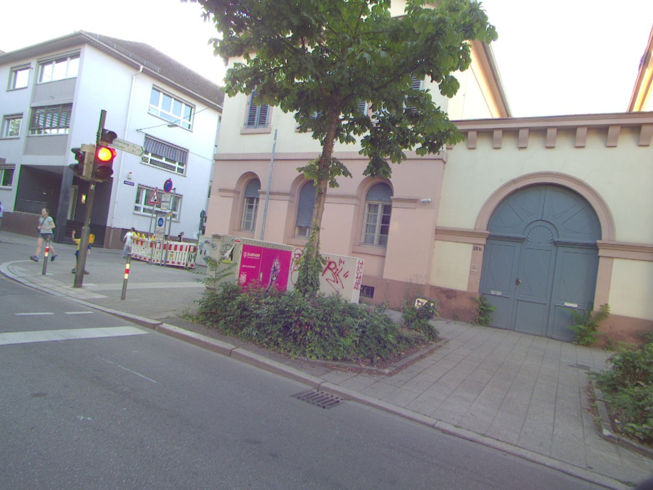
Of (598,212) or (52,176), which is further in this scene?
(52,176)

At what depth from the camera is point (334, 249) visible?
13097mm

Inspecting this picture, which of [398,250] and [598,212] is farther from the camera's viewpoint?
[398,250]

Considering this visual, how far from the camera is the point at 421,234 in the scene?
1161 cm

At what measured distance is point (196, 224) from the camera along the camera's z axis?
29.4 meters

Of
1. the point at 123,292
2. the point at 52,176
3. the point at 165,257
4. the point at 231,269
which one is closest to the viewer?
the point at 231,269

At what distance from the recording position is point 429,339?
8.11 m

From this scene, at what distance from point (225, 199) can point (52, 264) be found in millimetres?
5969

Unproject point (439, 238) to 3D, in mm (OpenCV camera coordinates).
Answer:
(3319, -178, 11692)

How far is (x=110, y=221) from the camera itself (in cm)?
2430

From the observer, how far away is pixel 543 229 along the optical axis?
1057cm

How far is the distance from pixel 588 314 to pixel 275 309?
793cm

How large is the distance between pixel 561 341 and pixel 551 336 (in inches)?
9.6

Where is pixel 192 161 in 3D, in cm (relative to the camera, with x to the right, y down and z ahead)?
(-937, -561, 2867)

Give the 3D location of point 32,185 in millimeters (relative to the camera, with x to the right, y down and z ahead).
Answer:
(-18070, -3514, 25585)

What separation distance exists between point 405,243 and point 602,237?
4.99 meters

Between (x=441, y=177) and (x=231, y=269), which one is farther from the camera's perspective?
(x=441, y=177)

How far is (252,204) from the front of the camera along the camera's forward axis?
17.5 m

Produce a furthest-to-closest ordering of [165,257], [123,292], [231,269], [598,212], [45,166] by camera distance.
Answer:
1. [45,166]
2. [165,257]
3. [598,212]
4. [123,292]
5. [231,269]

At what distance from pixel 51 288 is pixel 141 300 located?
2062 millimetres

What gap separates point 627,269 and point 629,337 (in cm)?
154

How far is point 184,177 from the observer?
2826 centimetres

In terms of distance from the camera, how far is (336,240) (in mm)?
13102
